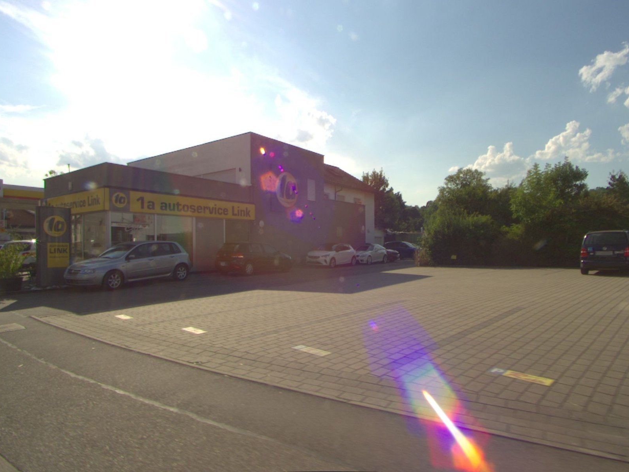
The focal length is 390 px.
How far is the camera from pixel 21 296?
38.1ft

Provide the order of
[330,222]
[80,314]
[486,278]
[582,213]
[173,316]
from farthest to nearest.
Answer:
[330,222], [582,213], [486,278], [80,314], [173,316]

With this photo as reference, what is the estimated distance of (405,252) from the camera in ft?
113

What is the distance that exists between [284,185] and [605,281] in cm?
1560

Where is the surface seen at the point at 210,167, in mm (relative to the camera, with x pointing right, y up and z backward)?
(-5979, 3783, -22501)

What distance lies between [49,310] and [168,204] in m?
7.89

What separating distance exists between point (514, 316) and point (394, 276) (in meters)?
9.88

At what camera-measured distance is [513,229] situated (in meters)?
25.4

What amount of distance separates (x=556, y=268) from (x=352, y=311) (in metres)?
15.7

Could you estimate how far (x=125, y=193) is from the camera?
15.0 meters

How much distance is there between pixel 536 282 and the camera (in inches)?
496

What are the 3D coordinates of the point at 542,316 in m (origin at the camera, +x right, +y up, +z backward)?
(4.03, -1.36, -6.66)

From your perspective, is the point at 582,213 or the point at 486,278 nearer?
the point at 486,278

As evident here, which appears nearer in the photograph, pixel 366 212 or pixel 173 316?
pixel 173 316

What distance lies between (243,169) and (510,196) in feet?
58.0

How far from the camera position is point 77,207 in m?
15.9

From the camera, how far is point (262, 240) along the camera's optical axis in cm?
2096

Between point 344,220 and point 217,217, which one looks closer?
point 217,217

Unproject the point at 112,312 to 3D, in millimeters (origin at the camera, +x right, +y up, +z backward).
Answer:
(-4470, -1632, -8708)

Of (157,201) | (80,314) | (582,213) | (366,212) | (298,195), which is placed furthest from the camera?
(366,212)

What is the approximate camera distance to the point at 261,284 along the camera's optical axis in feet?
46.6

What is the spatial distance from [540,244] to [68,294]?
20.3 metres

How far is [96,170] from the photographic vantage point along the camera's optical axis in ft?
50.2
